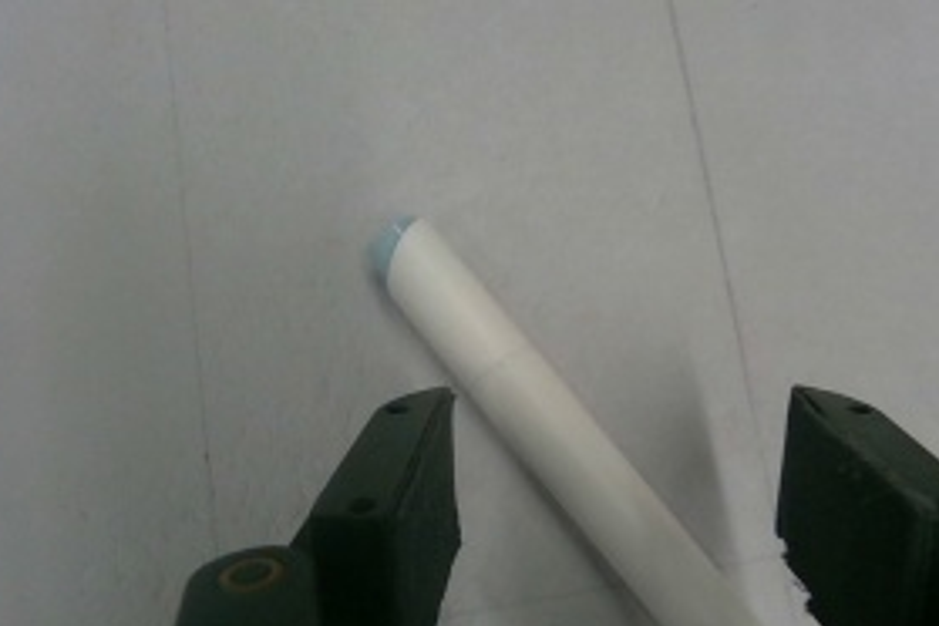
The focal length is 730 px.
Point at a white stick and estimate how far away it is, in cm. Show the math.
Pixel: (509, 378)
Opposite edges: (603, 553), (662, 503)
Size in pixels = sqrt((662 - 603)^2 + (553 - 503)^2) = 77 px
Actual size: about 1.3 cm
Depth = focal length * actual size / size in pixels = 730 * 1.3 / 77 = 12.3 cm
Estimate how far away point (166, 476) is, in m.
0.12
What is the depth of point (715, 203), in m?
0.14
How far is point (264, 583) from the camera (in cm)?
6.5
